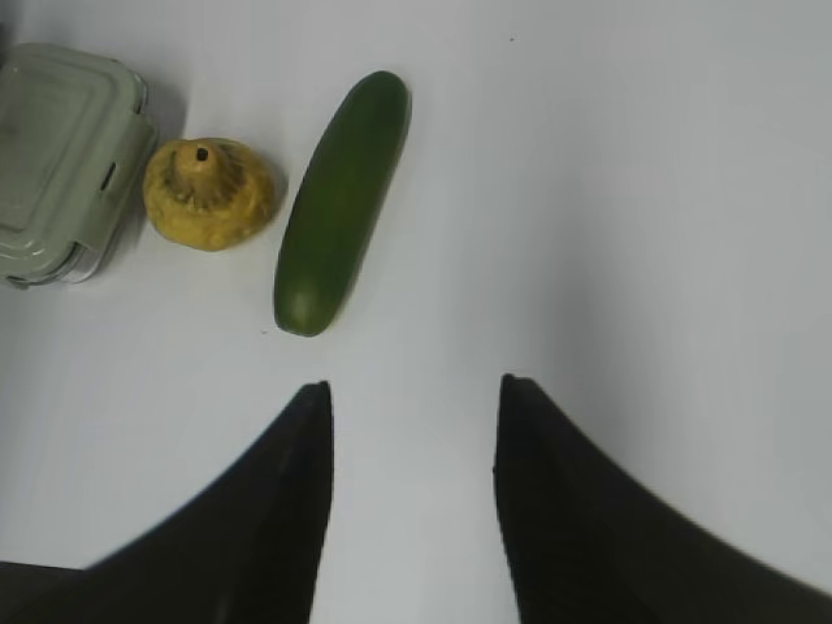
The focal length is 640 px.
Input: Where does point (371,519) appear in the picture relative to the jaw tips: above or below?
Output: below
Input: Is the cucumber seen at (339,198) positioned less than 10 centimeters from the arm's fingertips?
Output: no
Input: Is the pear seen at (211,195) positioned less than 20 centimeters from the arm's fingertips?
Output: no
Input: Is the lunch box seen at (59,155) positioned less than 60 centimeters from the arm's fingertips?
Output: yes
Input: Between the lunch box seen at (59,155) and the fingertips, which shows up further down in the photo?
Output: the fingertips
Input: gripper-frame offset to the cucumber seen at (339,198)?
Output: left by 3.8 centimeters, down by 3.3 centimeters, forward by 26.4 centimeters
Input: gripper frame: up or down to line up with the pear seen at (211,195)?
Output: down
